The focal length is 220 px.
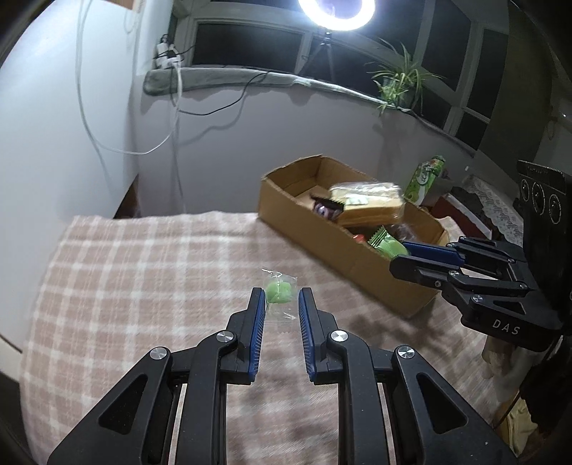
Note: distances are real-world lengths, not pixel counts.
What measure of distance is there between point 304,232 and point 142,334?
212 millimetres

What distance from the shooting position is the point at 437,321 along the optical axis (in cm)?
22.8

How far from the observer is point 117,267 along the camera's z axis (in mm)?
202

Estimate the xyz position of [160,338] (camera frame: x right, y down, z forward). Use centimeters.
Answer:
(-11.1, 9.2, 16.4)

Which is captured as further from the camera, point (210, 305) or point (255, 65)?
point (255, 65)

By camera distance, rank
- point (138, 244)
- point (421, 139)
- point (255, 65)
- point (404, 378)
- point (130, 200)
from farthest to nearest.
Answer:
point (255, 65)
point (421, 139)
point (130, 200)
point (138, 244)
point (404, 378)

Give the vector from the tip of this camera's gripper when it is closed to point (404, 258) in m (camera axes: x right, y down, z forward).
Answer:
(0.085, -0.021, 0.004)

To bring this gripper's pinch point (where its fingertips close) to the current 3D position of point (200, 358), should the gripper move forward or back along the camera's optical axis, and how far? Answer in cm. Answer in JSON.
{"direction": "back", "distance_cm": 6.5}

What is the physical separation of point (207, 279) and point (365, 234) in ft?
0.737

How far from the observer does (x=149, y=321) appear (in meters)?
0.173

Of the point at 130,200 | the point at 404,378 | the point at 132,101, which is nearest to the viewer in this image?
the point at 404,378

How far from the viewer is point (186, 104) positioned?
1.623 feet

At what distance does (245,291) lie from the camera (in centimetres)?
22.2

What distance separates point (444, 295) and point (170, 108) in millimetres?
695

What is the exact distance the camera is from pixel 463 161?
0.869 m

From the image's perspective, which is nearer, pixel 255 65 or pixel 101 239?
pixel 101 239

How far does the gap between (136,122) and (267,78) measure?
1.321ft

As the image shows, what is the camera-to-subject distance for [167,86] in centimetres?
42.9

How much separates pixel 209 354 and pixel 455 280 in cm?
13.9

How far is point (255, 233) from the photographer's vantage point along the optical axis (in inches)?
11.30

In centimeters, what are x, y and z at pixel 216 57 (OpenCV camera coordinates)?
(-39.1, -108.0, 94.4)

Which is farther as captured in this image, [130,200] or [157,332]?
[130,200]

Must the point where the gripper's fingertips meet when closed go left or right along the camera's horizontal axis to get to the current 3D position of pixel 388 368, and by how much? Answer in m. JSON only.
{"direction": "right", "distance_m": 0.039}

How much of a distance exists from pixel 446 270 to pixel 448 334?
0.603 feet

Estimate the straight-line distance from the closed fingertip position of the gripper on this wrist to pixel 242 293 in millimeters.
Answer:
101

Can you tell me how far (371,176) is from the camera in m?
0.824

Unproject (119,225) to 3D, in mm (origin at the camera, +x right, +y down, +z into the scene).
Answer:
(-225, -17, 244)
